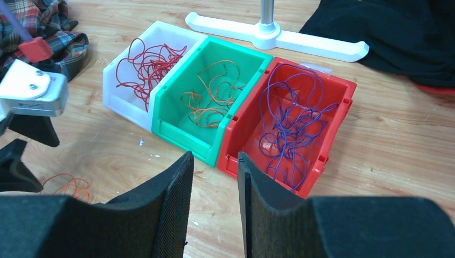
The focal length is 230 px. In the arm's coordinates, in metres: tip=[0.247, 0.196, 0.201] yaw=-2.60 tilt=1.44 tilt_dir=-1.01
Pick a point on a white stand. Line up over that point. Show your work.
White stand: pixel (264, 34)
Going straight down, the gripper lands at: (240, 219)
Error right in the image ≈ 0.061 m
Error up in the image ≈ 0.331 m
Image right, in the arm's axes = (cos(yaw), sin(yaw)) = (cos(-2.60), sin(-2.60)) = (-0.857, -0.516)
Image up, in the arm's axes = (-sin(yaw), cos(yaw)) = (0.516, -0.857)
Move = error right × image right + error up × image up = 0.061 × (-0.857, -0.516) + 0.331 × (0.516, -0.857) = (0.119, -0.315) m
Target = tip + move = (0.247, 0.196) + (0.119, -0.315) = (0.366, -0.119) m
Length of the move = √(0.119² + (-0.315)²) = 0.337 m
Lined up before the move (within 0.02 m)? 0.337 ≥ 0.02, so no
